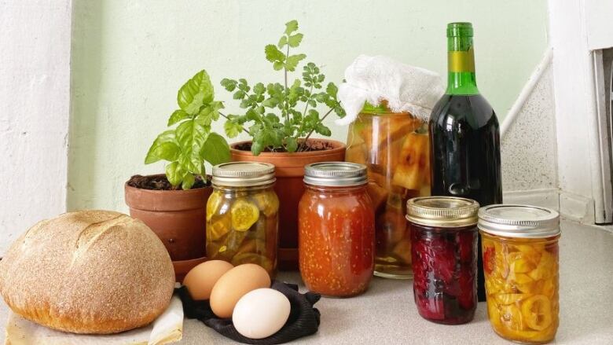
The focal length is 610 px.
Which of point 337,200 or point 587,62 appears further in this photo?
point 587,62

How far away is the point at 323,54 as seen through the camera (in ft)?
4.53

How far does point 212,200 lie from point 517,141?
0.83 m

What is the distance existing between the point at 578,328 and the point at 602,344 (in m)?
0.05

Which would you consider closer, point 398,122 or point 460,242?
point 460,242

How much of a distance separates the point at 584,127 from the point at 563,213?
229 mm

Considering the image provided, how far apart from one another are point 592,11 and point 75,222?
1140 millimetres

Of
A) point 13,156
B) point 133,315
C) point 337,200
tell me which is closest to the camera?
point 133,315

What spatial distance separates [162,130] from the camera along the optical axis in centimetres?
133

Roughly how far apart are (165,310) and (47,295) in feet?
0.51

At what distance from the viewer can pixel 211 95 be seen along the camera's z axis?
1.06m

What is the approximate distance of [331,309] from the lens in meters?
0.95

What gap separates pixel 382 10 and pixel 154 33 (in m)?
0.51

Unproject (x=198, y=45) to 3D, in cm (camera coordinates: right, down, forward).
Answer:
(-23, -28, 133)

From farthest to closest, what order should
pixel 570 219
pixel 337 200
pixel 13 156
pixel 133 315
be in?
1. pixel 570 219
2. pixel 13 156
3. pixel 337 200
4. pixel 133 315

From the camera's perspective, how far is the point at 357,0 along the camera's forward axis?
138cm

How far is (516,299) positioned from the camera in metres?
0.78

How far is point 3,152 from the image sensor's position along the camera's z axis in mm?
1230

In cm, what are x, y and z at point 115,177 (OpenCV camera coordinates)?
(-41, 1, 133)

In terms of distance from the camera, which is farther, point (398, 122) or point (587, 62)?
point (587, 62)

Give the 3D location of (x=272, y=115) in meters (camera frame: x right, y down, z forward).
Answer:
(-0.06, -0.10, 1.11)

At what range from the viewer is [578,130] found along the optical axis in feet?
4.70

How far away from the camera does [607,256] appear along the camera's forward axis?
1191mm
